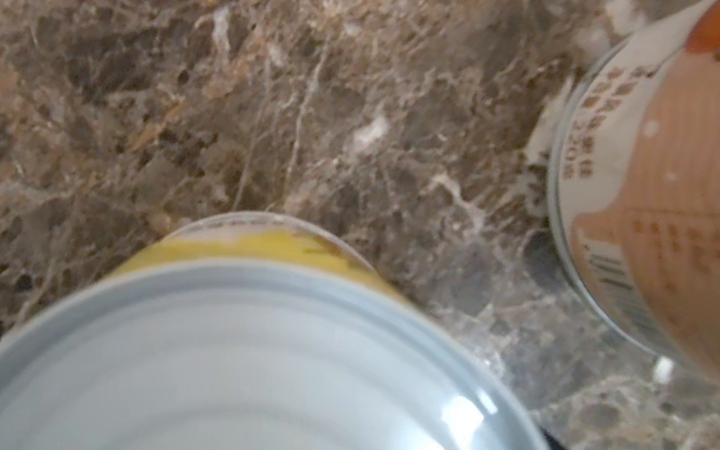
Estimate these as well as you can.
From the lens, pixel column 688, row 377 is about 13cm away.
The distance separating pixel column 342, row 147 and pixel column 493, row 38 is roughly 4cm.
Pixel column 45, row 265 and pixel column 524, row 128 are 11cm apart.
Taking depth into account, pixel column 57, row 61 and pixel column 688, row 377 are 16cm apart.
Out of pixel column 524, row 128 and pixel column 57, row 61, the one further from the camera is pixel column 524, row 128.
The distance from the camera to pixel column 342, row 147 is 11cm.
